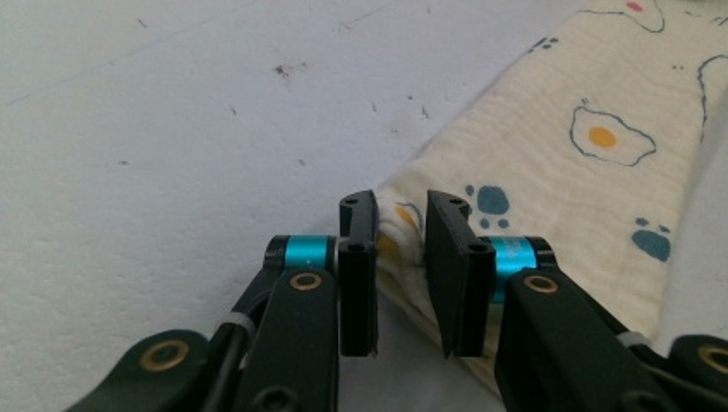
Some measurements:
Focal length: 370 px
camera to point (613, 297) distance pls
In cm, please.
10.3 centimeters.
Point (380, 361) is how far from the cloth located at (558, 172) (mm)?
89 millimeters.
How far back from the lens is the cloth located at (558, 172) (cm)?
13.1 centimeters.
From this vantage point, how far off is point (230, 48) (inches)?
5.8 inches.
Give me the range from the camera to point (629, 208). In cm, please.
12.8 centimeters.
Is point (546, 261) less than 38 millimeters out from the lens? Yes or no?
No.
